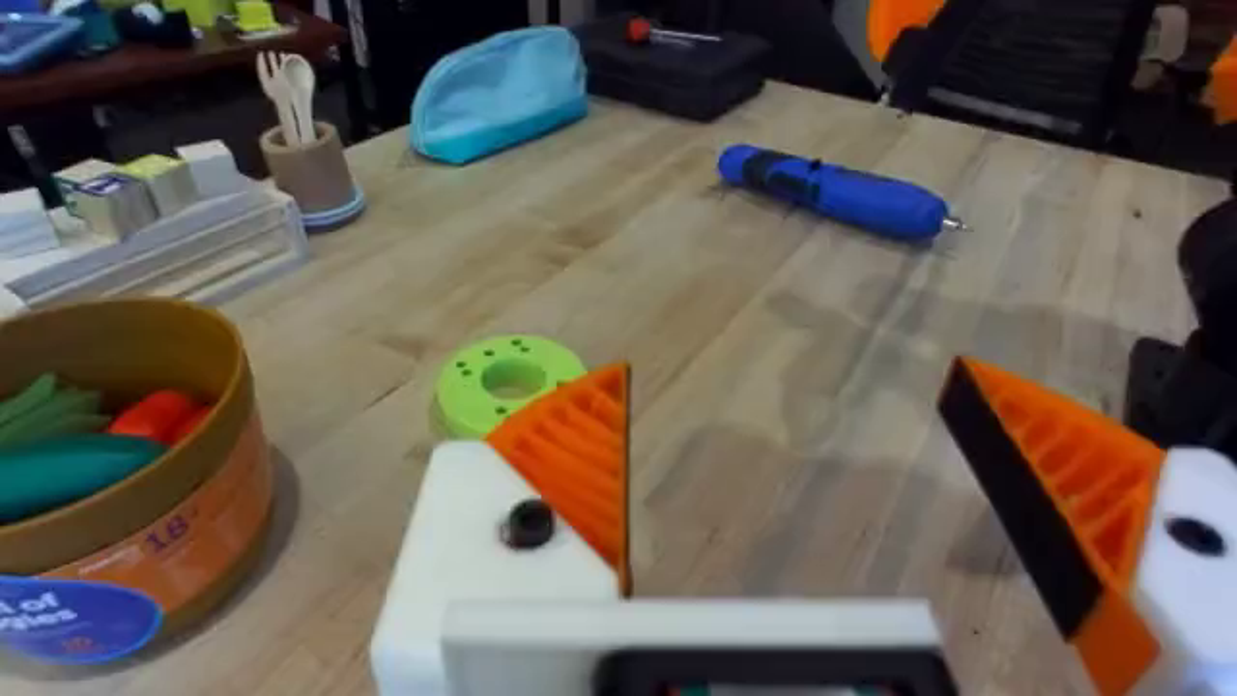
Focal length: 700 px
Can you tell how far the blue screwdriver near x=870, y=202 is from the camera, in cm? The depth is 58.3cm.
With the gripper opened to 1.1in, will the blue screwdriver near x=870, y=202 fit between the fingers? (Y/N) N
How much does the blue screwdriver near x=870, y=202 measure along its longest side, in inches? About 8.6in, I think.
